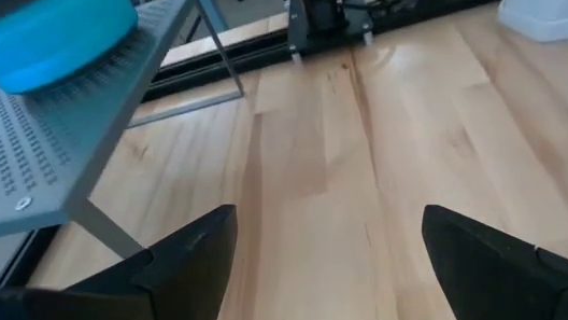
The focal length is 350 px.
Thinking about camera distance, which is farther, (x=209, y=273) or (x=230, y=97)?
(x=230, y=97)

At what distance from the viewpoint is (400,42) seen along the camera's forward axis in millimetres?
460

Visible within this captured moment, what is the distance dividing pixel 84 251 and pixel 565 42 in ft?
1.869

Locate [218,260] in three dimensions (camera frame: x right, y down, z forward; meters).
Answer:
(-0.017, 0.026, 0.090)

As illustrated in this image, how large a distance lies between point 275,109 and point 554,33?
1.057ft

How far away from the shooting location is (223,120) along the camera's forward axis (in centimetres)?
47.7

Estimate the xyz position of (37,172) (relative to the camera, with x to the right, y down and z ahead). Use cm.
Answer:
(-15.1, 0.8, 22.0)

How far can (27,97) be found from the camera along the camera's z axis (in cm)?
32.7

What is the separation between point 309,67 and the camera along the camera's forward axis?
0.494m

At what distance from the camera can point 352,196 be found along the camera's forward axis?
1.037ft

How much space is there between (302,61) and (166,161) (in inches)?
9.29

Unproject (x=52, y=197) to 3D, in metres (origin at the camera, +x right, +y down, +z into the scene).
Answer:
(-0.126, 0.021, 0.194)

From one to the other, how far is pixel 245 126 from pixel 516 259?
39.6cm

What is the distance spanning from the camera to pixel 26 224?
19.8cm

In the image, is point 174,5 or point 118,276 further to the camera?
point 174,5

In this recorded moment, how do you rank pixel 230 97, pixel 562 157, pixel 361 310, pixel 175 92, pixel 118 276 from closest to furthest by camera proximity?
1. pixel 118 276
2. pixel 361 310
3. pixel 562 157
4. pixel 230 97
5. pixel 175 92

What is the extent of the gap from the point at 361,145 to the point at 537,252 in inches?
11.38

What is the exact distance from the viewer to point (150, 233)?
1.227 ft

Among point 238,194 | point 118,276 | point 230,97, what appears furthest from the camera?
point 230,97

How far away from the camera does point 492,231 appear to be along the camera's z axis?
0.269ft

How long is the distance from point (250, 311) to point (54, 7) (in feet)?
0.887

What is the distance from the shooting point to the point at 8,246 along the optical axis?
41.3 centimetres

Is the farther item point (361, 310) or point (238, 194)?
point (238, 194)
